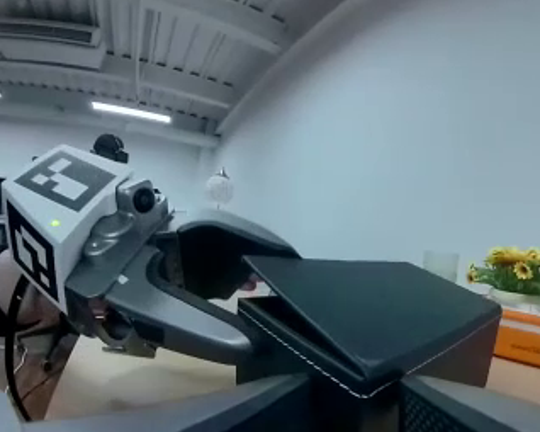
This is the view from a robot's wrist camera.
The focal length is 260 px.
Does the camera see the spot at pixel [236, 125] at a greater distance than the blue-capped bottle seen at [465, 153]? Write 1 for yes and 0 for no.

I'd need a view that shows the blue-capped bottle, and this one doesn't.

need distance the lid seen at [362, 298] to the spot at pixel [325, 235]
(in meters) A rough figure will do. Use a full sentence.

The straight-line distance between the lid seen at [362, 298] and the spot at pixel [325, 235] is 1.5 meters.

